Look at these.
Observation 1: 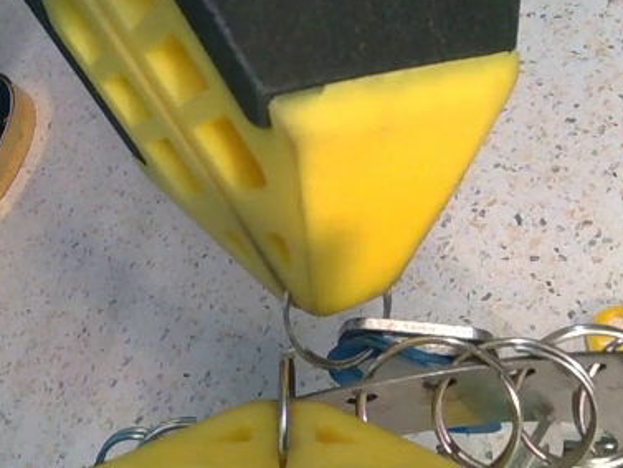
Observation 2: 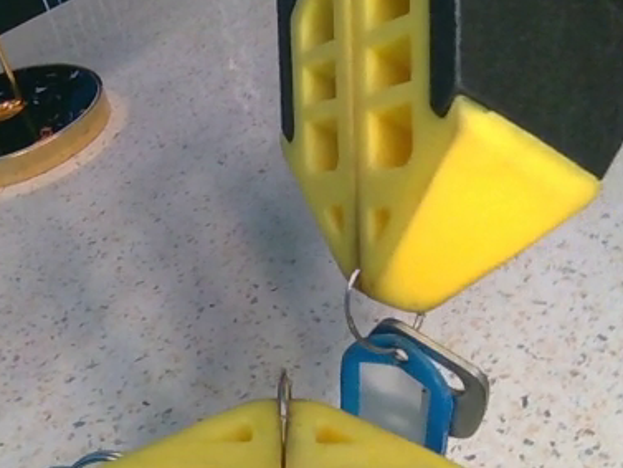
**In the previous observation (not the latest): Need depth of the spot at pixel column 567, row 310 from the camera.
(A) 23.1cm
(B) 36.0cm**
A

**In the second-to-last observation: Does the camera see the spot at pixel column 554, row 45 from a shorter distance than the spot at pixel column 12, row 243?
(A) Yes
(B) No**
A

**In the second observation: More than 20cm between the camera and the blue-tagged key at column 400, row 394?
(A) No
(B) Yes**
A

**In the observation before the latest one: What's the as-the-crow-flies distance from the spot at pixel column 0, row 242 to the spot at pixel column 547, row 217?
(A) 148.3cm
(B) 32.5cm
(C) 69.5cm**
B

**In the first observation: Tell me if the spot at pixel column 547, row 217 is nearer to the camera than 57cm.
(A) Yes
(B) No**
A

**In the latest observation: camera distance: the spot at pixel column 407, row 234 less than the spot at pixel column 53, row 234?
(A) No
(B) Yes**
B

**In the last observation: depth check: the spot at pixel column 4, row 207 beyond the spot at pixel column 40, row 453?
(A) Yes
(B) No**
A

